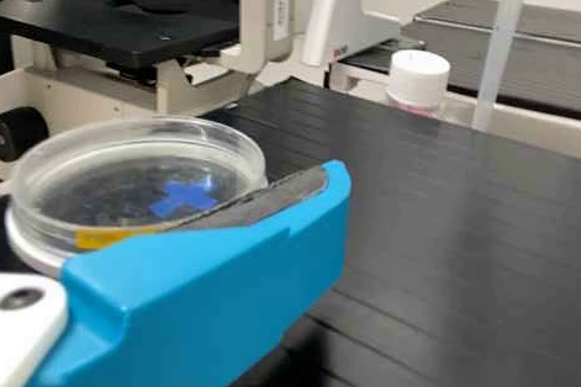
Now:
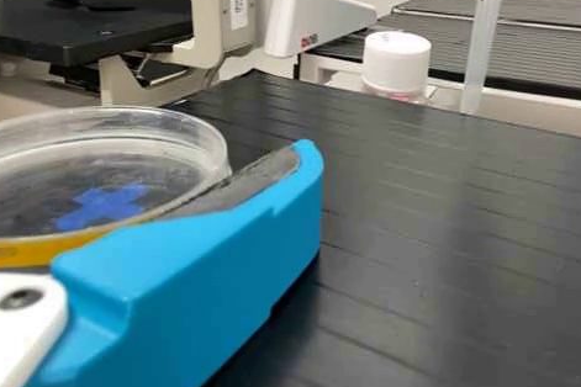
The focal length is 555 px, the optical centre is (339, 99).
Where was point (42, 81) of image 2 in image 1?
[100, 73]
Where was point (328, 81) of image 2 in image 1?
[354, 88]
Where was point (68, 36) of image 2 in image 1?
[132, 40]
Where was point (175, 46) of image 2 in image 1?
[223, 51]
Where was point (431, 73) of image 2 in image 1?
[448, 88]
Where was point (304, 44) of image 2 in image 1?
[335, 55]
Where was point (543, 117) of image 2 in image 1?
[547, 134]
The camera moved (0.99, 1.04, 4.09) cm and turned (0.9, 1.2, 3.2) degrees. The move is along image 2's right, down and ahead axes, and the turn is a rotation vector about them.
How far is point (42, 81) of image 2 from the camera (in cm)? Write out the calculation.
Same point in image 1: (100, 73)
Lens distortion: small
Without the rotation = (100, 73) rotated by (-0.9, -1.2, -3.2) degrees = (85, 95)
Disparity in x = 85 - 42 = 43 px
Pixels from centre = 85 - 339 = -254 px
Depth = (focal length × move right - pixels from centre × move ahead) / disparity = (555 × 0.99 - (-254) × 4.09) / 43 = (549.45 - (-1038.86)) / 43 = 1588.31 / 43 = 36.9 cm
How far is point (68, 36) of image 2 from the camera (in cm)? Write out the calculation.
Same point in image 1: (132, 40)
Lens distortion: small
Without the rotation = (132, 40) rotated by (-0.9, -1.2, -3.2) degrees = (116, 60)
Disparity in x = 116 - 68 = 48 px
Pixels from centre = 116 - 339 = -223 px
Depth = (focal length × move right - pixels from centre × move ahead) / disparity = (555 × 0.99 - (-223) × 4.09) / 48 = (549.45 - (-912.07)) / 48 = 1461.52 / 48 = 30.4 cm
